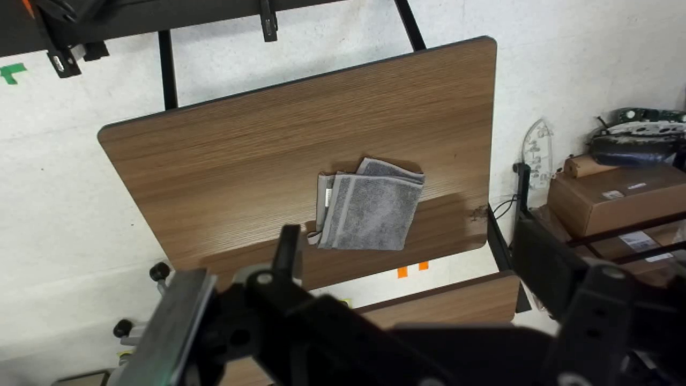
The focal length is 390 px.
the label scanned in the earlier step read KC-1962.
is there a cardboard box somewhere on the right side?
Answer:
yes, there's a brown cardboard box on the right.
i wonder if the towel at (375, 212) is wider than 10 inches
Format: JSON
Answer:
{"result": false}
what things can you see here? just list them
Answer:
wooden tabletop, folded grey cloth, cardboard boxes, black gripper parts, pale floor
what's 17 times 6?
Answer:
it's 102
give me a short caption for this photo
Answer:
A robot's wrist camera looks down at a grey cloth on a wood-grain table.
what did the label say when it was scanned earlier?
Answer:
the scanned label said KC-1962.
